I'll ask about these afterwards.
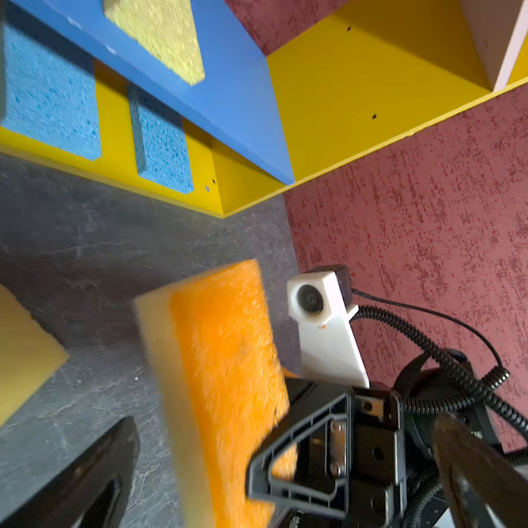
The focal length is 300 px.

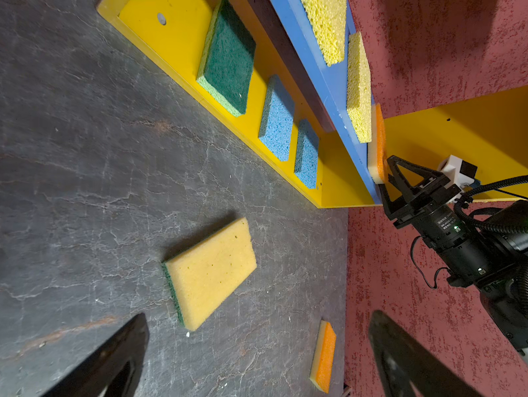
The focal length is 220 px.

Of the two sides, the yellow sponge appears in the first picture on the left.
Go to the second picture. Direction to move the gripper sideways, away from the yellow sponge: left.
